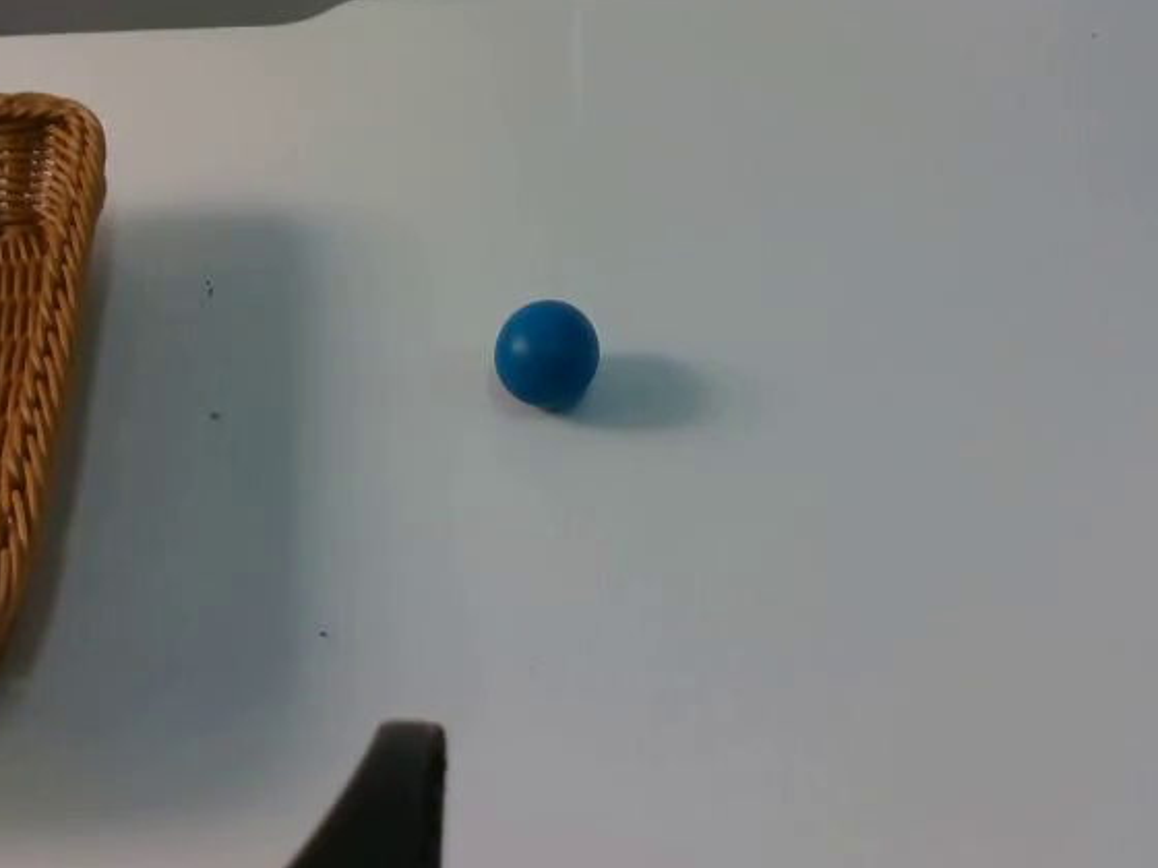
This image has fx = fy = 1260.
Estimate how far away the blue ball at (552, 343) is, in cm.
51.5
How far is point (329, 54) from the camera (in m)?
0.706
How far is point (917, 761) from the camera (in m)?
0.422
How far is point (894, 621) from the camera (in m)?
0.459
